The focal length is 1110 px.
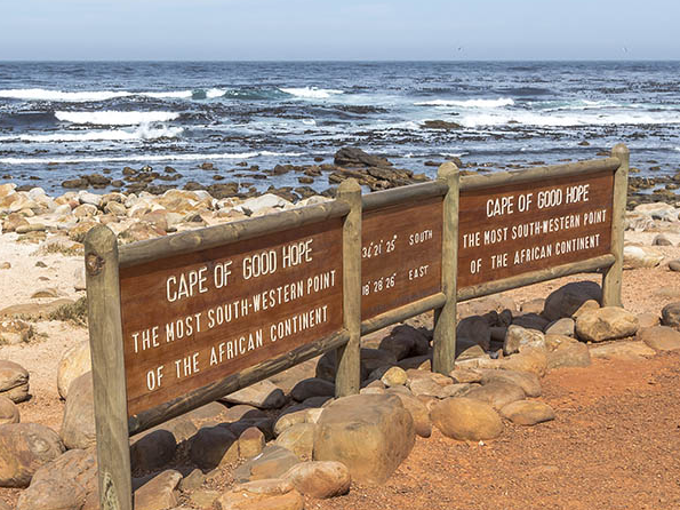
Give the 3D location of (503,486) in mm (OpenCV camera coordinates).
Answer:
(808, 1153, 5579)

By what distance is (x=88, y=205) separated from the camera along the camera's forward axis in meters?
20.4

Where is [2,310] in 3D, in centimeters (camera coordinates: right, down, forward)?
(-324, 53, 1042)

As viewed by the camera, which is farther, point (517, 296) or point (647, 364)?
point (517, 296)

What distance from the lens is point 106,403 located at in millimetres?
4776

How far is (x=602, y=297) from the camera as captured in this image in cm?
949

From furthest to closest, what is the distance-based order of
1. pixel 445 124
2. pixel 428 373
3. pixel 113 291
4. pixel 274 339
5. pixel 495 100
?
pixel 495 100 > pixel 445 124 > pixel 428 373 > pixel 274 339 > pixel 113 291

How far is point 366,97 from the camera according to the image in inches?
2622

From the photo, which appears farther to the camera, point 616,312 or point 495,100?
point 495,100

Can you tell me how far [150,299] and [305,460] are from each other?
1263 millimetres

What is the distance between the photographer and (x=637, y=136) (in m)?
41.7

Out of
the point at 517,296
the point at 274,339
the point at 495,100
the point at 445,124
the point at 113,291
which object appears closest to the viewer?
the point at 113,291

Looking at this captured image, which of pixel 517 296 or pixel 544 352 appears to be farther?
pixel 517 296

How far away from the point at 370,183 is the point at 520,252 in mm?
18622

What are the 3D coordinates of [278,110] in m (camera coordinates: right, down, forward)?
(-3.16, -7.34, 56.37)

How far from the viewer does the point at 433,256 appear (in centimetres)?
738

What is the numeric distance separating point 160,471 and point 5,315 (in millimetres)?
4771

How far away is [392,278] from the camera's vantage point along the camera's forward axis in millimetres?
6939

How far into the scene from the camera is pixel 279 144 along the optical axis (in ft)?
126

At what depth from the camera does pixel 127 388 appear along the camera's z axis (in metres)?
4.86

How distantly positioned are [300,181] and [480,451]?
71.5 ft

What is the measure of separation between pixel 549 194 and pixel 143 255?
4.33m

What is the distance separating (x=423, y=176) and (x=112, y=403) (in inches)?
953
